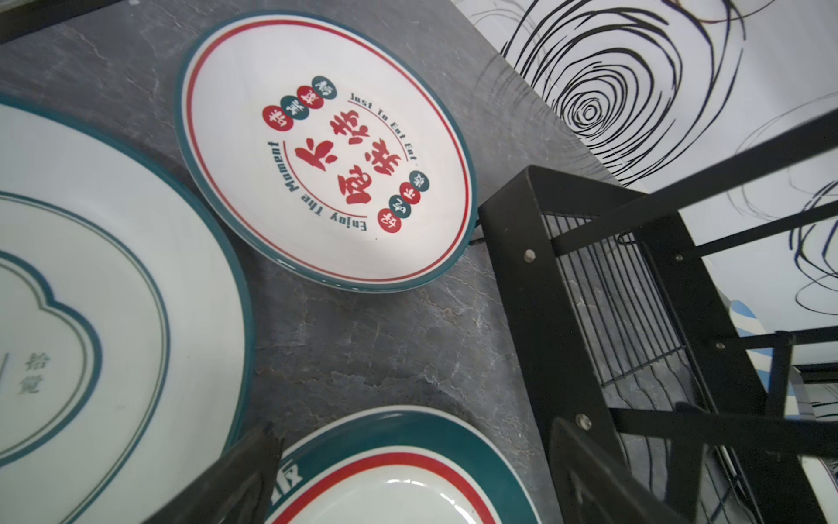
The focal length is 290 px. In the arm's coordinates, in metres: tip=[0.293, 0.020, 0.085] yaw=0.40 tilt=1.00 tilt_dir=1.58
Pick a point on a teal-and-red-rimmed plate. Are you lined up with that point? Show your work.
Teal-and-red-rimmed plate: at (324, 144)
Where the gripper would land if lowered straight down: (351, 420)
Offset right in the picture: about -0.032 m
Offset up in the picture: about 0.165 m
Picture right, in the arm's axes = (cos(yaw), sin(yaw)) = (cos(0.40), sin(0.40)) = (0.921, 0.389)
Picture up, in the arm's axes = (-sin(yaw), cos(yaw)) = (-0.389, 0.921)
Move = offset right * picture right + offset up * picture up = -0.032 * (0.921, 0.389) + 0.165 * (-0.389, 0.921) = (-0.094, 0.140) m
Goal = tip + move = (0.293, 0.020) + (-0.094, 0.140) = (0.199, 0.160) m
Length of the move = sqrt((-0.094)^2 + 0.140^2) = 0.169 m
Lined up (within 0.02 m)? 0.169 >= 0.02, so no
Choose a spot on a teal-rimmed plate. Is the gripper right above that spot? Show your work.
Teal-rimmed plate: at (126, 324)
Where the gripper would land if lowered straight down: (351, 420)
Offset right in the picture: about -0.100 m
Offset up in the picture: about 0.037 m
Picture right, in the arm's axes = (cos(yaw), sin(yaw)) = (cos(0.40), sin(0.40)) = (0.921, 0.389)
Picture up, in the arm's axes = (-sin(yaw), cos(yaw)) = (-0.389, 0.921)
Move = offset right * picture right + offset up * picture up = -0.100 * (0.921, 0.389) + 0.037 * (-0.389, 0.921) = (-0.106, -0.005) m
Goal = tip + move = (0.293, 0.020) + (-0.106, -0.005) = (0.187, 0.015) m
Length of the move = sqrt((-0.106)^2 + (-0.005)^2) = 0.106 m
Lined up (within 0.02 m)? 0.106 >= 0.02, so no
